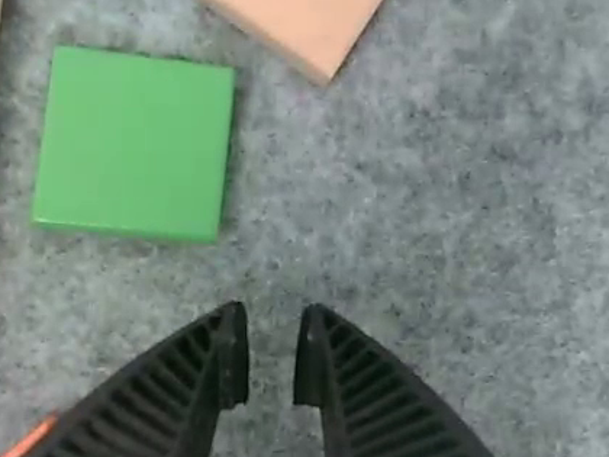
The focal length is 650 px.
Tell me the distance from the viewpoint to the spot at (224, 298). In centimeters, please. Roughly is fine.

13 cm

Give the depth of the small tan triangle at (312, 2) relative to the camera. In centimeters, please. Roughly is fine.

13 cm

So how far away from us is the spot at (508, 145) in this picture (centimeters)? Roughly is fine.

14 cm

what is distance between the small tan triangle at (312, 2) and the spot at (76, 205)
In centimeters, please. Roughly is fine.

6 cm

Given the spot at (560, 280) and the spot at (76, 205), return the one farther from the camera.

the spot at (560, 280)

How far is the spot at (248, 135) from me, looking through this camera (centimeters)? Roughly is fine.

13 cm

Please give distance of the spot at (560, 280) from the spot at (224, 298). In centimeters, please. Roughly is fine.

7 cm

